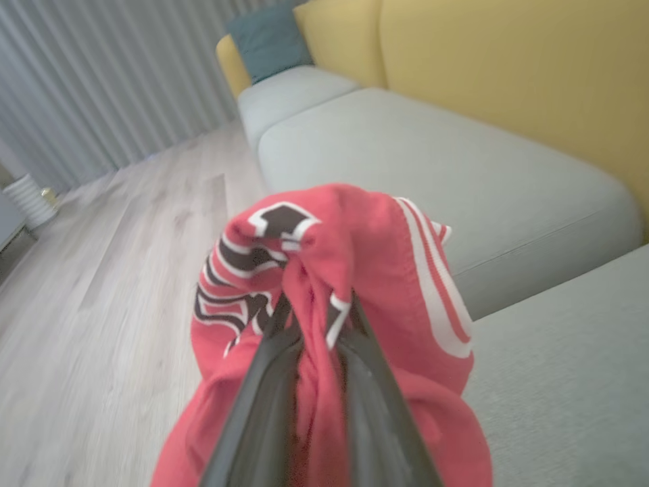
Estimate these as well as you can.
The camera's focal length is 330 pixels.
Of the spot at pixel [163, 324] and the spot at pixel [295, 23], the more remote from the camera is the spot at pixel [295, 23].
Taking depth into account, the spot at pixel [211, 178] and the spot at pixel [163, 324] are 1.25 metres apart.
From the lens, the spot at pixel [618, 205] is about 0.52 metres away.
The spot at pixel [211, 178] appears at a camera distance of 2.15 metres.
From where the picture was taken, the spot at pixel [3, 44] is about 2.50 metres away.
